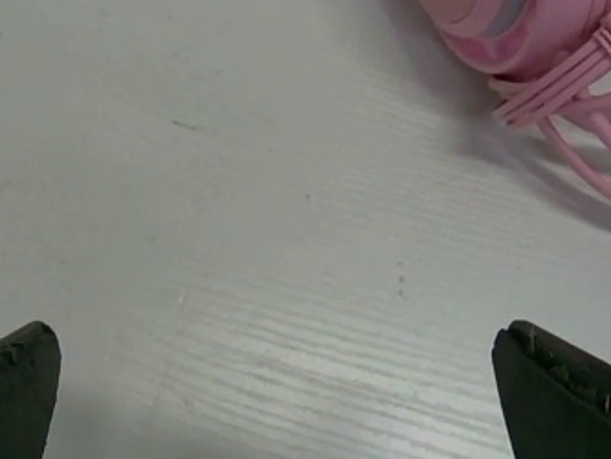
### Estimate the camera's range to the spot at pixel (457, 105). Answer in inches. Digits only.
10.9

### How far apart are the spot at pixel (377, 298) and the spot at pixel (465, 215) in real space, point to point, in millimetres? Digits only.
46

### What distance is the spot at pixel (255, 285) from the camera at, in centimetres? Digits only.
24.9

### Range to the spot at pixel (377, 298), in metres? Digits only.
0.253

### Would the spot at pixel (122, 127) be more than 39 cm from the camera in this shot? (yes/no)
no

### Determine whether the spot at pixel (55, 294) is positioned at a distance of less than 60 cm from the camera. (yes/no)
yes

